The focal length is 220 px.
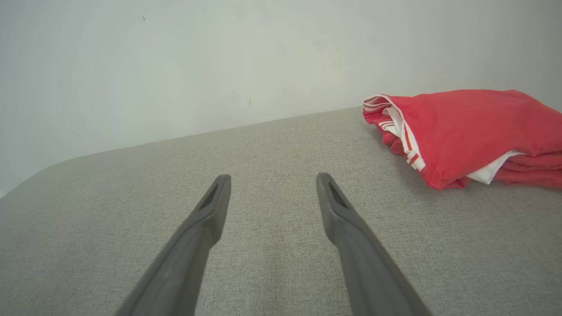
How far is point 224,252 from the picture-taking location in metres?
0.209

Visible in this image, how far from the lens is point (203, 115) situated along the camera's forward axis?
0.619 metres

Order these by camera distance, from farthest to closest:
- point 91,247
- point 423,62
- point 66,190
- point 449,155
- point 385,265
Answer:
1. point 423,62
2. point 66,190
3. point 91,247
4. point 449,155
5. point 385,265

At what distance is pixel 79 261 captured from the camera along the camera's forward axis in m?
0.234

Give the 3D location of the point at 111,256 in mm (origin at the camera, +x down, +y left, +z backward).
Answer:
(92, 188, -232)

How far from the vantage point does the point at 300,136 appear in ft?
1.173

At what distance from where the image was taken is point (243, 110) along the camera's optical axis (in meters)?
0.608

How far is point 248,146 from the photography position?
362 mm

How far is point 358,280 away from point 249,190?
213mm

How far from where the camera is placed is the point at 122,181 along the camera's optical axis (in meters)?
0.350

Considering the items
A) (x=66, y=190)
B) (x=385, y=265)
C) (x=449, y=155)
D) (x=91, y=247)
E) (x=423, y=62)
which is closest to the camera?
(x=385, y=265)

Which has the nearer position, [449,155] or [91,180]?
[449,155]

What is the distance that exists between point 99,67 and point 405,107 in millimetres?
722

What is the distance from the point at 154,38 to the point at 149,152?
0.296 meters

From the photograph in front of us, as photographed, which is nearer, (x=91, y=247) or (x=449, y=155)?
(x=449, y=155)

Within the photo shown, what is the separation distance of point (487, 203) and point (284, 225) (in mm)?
194

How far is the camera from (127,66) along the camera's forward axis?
54.7cm

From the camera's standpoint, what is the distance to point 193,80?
56.5 centimetres

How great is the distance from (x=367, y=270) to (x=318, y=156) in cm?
24.3

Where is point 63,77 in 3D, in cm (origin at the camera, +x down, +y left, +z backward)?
(-26.4, 60.2, -56.5)

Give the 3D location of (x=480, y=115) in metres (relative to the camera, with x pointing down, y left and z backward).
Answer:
(-0.060, -0.204, -0.214)

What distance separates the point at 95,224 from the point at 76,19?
0.546 metres

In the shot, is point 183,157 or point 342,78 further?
point 342,78
